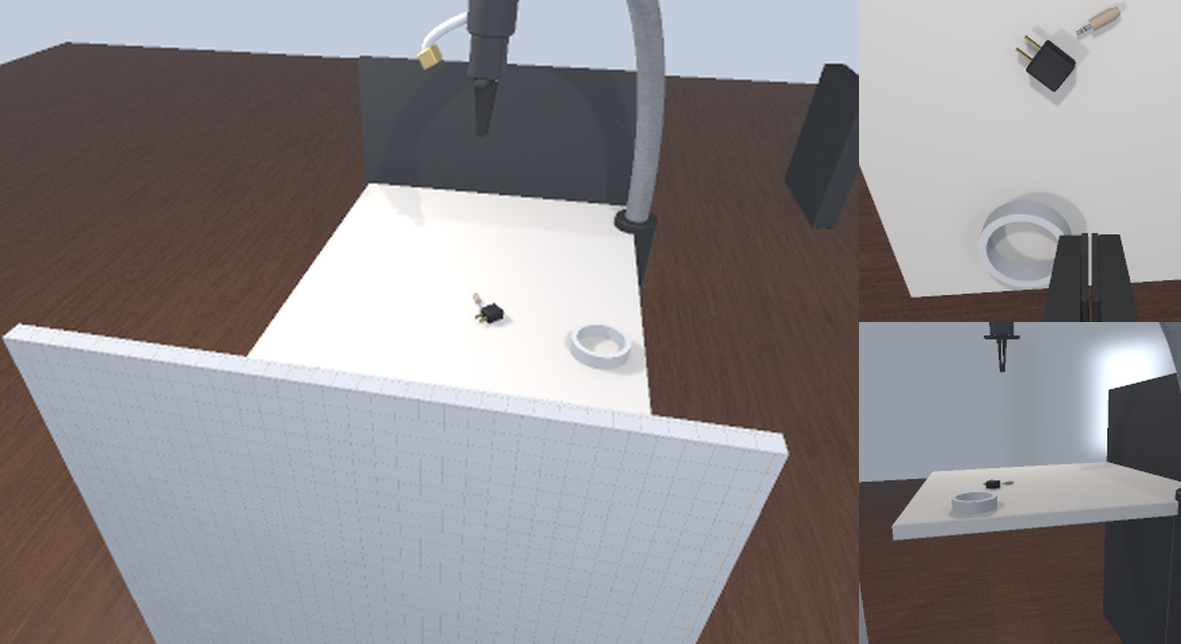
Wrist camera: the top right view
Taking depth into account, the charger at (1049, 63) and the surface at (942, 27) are 9 cm apart.
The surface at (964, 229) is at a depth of 50 cm.
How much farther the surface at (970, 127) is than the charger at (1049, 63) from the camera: 6 cm.
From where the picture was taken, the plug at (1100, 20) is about 37 cm away.
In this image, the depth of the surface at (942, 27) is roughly 41 cm.
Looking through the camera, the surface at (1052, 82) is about 39 cm away.
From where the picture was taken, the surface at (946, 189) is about 48 cm away.
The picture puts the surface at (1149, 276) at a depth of 50 cm.
